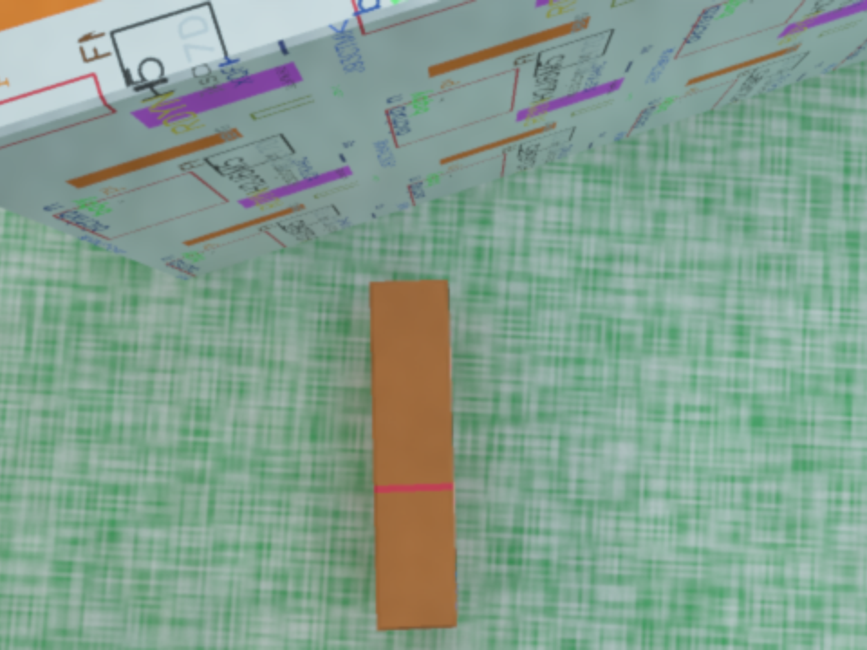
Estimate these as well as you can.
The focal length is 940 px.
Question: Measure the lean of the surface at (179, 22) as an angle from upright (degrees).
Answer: 90

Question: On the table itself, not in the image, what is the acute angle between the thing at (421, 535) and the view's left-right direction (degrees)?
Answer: 89

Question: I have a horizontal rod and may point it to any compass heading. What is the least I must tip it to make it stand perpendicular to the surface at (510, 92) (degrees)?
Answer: 0

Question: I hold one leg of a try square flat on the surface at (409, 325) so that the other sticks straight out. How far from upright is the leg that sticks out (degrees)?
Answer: 0

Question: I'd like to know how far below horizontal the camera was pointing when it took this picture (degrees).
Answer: 85

